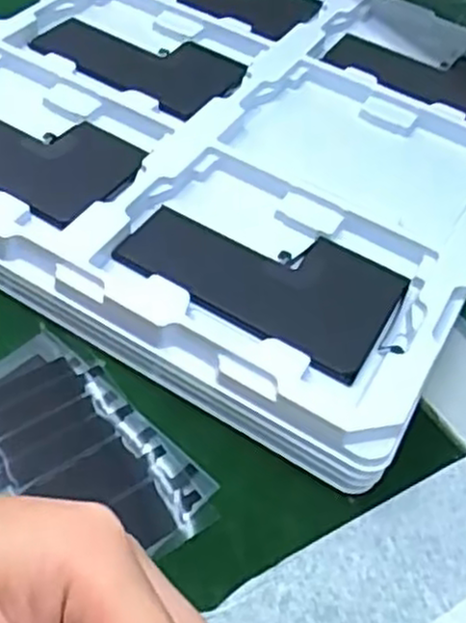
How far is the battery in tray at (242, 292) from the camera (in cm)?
31.3
